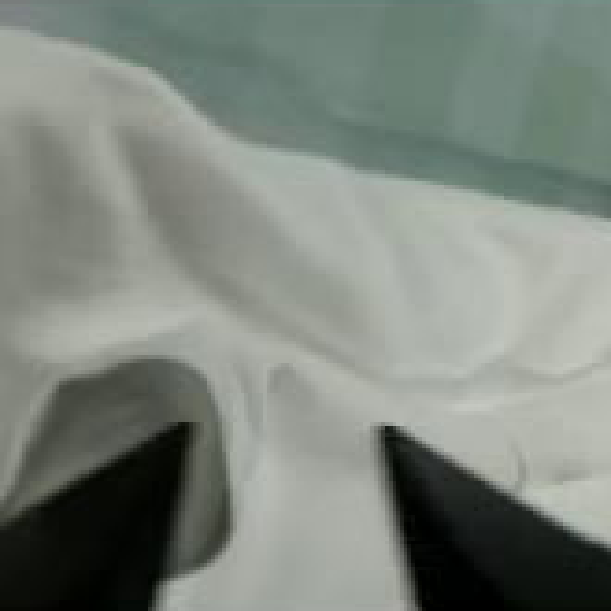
Query: Who's farther from the camera here, the surface at (x=312, y=87) or the surface at (x=457, y=57)?
Result: The surface at (x=457, y=57).
Query: Who's farther from the camera here, the surface at (x=275, y=31) or the surface at (x=501, y=83)?
Result: The surface at (x=501, y=83).
Query: Who's farther from the camera here, the surface at (x=227, y=68) or the surface at (x=586, y=42)?
Result: The surface at (x=586, y=42).
Query: Distance of the surface at (x=405, y=164) from the lens? Measure in centimetres.
Result: 25.6 centimeters.
